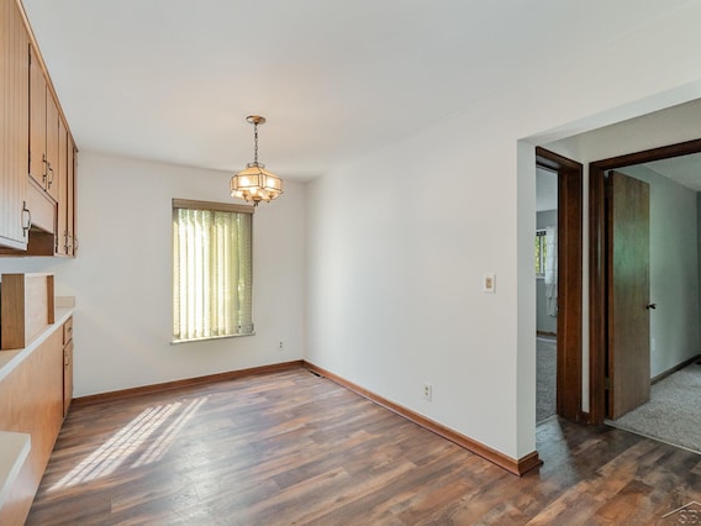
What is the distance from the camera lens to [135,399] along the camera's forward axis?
12.0 feet

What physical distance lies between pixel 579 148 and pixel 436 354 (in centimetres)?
211

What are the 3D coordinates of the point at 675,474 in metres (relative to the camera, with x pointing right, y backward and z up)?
(2.04, -2.40, -1.33)

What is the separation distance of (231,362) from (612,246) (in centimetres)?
404

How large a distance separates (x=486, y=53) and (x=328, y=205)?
266 cm

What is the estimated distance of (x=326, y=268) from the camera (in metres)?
4.52

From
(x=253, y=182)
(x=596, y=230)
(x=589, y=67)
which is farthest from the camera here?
(x=596, y=230)

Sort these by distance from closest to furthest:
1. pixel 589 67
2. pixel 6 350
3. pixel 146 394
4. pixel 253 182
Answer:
pixel 6 350
pixel 589 67
pixel 253 182
pixel 146 394

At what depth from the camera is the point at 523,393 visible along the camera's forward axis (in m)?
2.48

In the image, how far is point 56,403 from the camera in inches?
103

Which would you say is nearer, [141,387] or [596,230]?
[596,230]

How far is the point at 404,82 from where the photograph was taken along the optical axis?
2.32 meters

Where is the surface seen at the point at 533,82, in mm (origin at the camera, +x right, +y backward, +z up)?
(1138, -2346, 1126)

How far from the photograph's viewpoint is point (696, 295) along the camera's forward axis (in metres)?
5.30

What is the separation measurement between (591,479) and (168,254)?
13.4 feet

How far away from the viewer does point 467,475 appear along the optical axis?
2378 millimetres

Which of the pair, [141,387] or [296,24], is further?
[141,387]

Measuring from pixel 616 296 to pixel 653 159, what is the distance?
44.0 inches

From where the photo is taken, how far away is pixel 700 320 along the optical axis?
5340mm

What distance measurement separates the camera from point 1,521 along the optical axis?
1418 millimetres

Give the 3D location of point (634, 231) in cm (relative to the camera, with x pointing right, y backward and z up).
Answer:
(260, -348, 29)

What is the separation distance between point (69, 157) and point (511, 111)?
3.51 metres

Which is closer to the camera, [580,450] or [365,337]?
[580,450]
